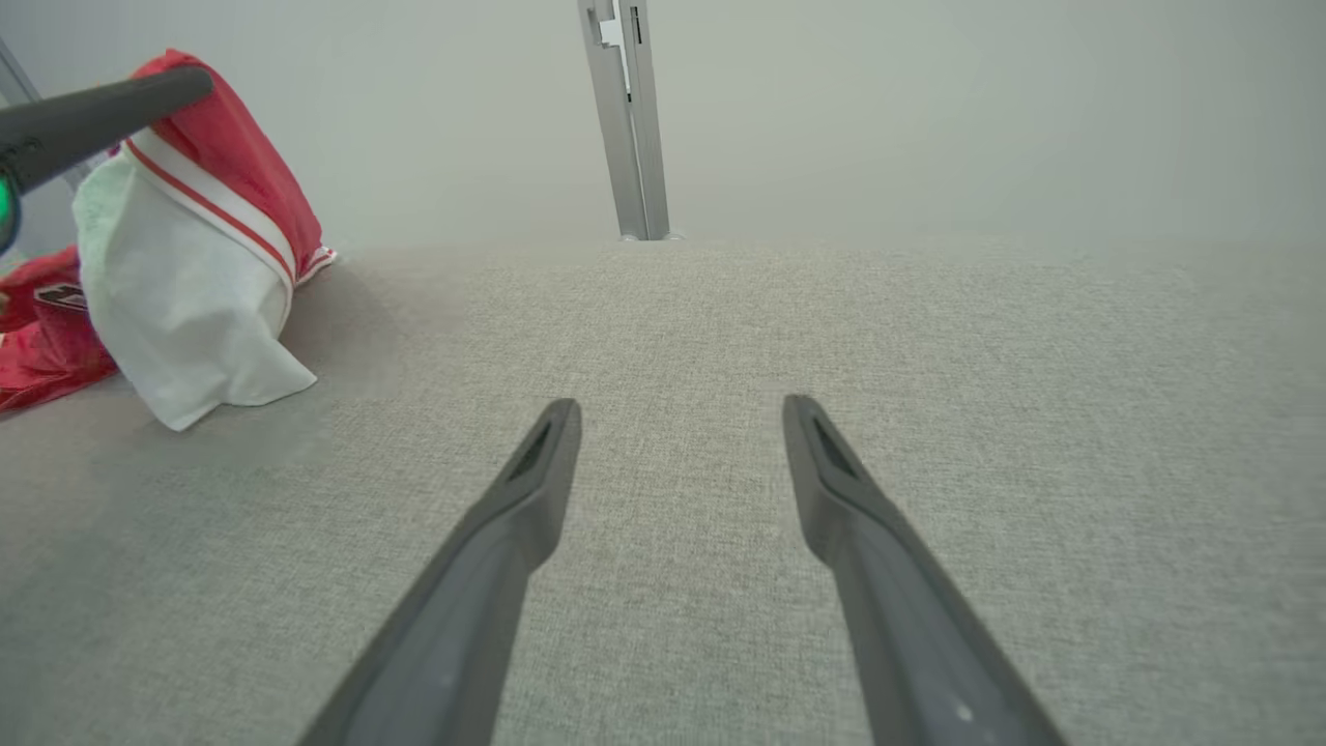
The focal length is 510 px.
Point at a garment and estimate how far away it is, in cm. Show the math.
Location: (200, 231)
Endpoints: (97, 334), (304, 196)
Size in the image = sqrt((304 - 97)**2 + (334 - 196)**2) = 249 px
Real size ~ 11.4 cm
Distance = focal length * real size / size in the image = 510 * 11.4 / 249 = 23.3 cm
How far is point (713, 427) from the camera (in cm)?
21.3
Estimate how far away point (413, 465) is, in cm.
21.5
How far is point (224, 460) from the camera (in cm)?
23.5
